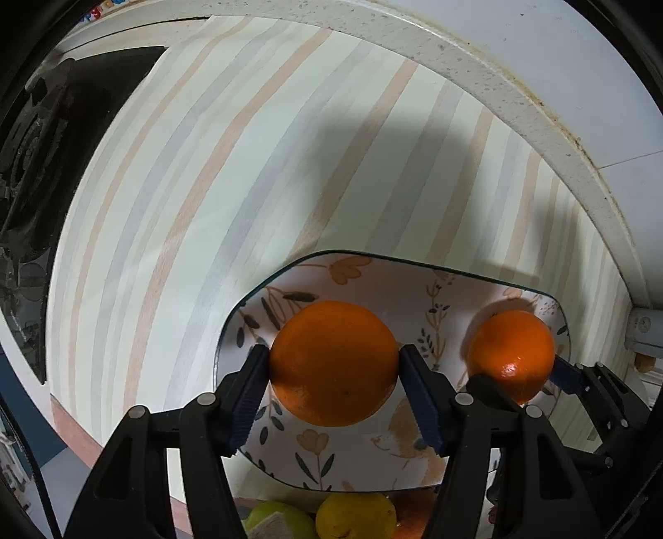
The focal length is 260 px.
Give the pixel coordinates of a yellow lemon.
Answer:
(356, 515)

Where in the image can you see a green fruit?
(277, 518)

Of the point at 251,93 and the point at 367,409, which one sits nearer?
the point at 367,409

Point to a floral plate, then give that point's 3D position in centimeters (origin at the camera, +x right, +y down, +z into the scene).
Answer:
[373,282], at (2.1, 0.0, 13.5)

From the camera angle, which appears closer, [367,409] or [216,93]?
[367,409]

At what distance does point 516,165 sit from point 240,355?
254 millimetres

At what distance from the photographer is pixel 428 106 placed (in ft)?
0.501

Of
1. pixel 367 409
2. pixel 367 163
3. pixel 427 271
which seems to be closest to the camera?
pixel 367 409

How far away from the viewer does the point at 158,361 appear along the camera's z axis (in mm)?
144

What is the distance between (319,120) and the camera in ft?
0.483

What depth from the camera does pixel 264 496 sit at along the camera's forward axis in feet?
0.507

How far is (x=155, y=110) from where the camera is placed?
134mm

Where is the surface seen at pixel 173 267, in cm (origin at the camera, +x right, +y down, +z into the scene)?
(-10.5, -0.9, 14.3)

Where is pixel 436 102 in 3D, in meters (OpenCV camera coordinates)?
(0.082, -0.143, 0.153)

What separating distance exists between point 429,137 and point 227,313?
18.4cm

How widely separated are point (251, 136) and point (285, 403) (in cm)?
16.0

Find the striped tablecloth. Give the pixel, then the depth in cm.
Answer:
(206, 186), 14.3 cm

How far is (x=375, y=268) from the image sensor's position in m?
0.130

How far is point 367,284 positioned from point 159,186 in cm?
15.6

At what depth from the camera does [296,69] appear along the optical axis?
0.469 feet

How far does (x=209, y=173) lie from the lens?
14.3 cm

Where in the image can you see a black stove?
[49,165]
